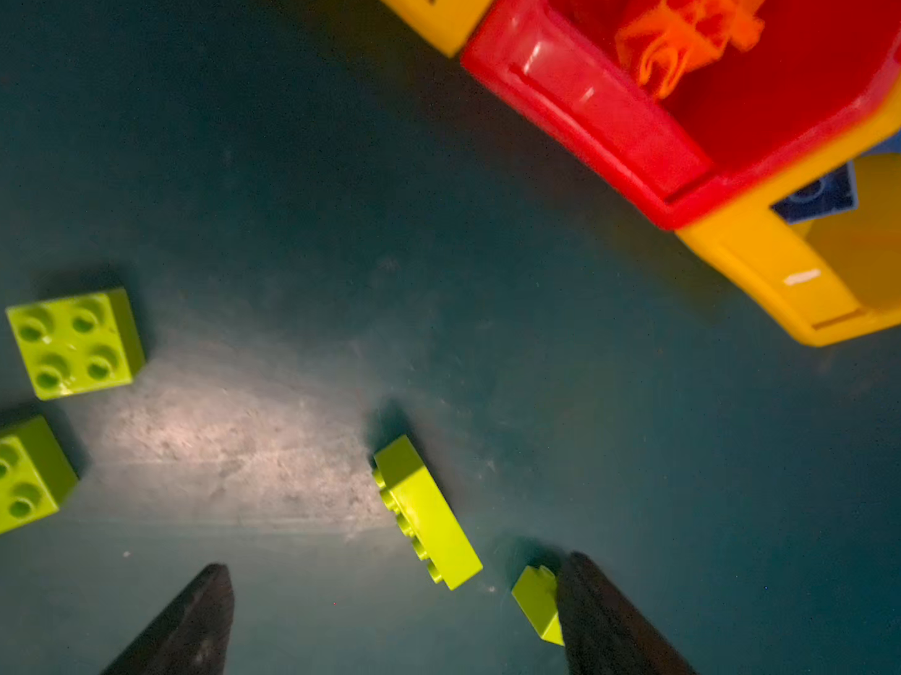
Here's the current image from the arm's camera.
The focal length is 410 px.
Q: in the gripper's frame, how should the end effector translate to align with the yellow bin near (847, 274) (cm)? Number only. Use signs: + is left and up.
-23.2, 1.9
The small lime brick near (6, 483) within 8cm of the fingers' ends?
no
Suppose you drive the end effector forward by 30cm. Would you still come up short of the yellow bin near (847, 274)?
no
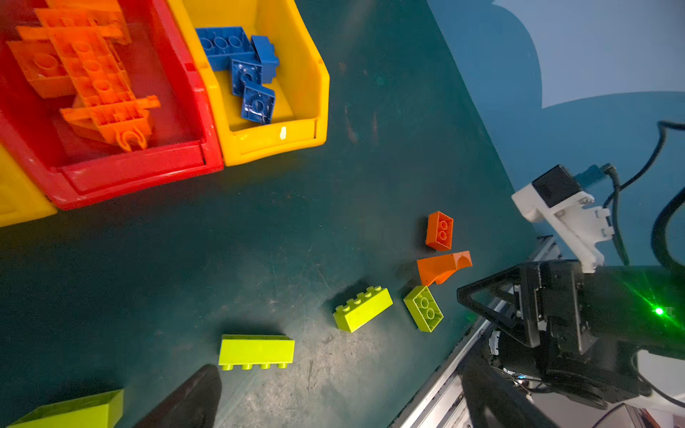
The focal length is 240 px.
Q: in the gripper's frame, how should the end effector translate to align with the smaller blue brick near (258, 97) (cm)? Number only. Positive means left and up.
8.1, 9.3
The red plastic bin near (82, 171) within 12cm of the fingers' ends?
no
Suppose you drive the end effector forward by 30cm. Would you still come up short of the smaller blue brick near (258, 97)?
no
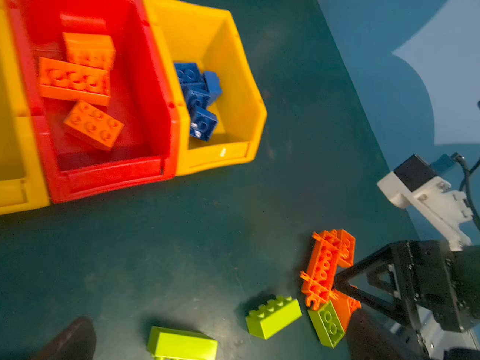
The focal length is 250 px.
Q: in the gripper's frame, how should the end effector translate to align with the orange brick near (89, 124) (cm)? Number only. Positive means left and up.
12.7, 2.0
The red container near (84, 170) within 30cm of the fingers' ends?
yes
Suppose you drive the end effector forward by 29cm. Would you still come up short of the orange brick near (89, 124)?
no
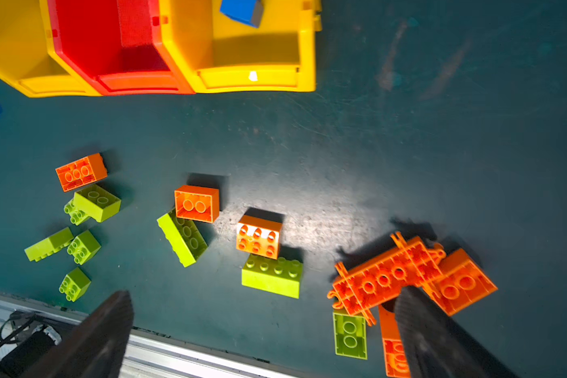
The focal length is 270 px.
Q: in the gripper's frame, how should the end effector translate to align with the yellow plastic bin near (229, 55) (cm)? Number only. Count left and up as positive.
2.2, 4.1
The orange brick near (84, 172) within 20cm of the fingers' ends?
no
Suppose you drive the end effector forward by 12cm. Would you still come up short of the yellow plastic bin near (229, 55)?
yes
